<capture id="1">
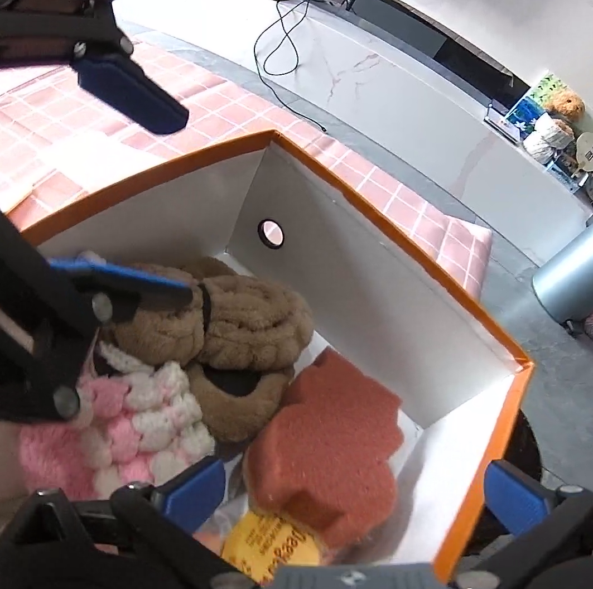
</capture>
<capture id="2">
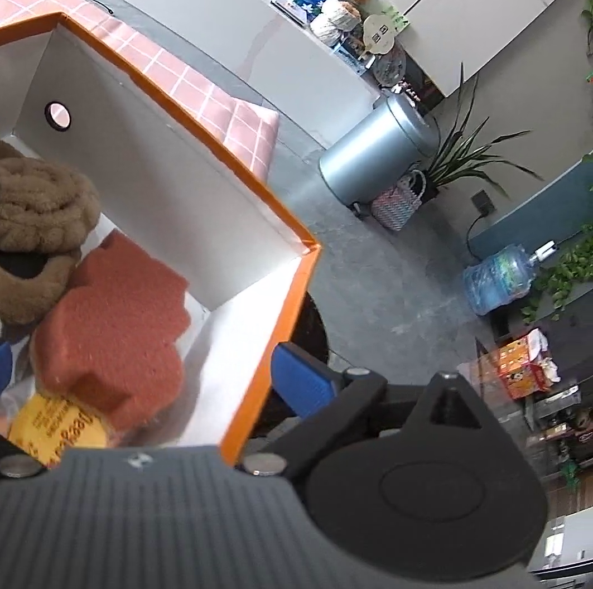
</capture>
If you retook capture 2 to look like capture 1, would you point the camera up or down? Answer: Up
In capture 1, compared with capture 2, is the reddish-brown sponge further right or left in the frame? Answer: Right
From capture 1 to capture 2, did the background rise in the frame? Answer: Yes
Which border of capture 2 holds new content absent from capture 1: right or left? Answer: Right
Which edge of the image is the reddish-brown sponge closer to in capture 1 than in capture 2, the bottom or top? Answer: Bottom
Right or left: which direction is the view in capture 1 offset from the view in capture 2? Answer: Left
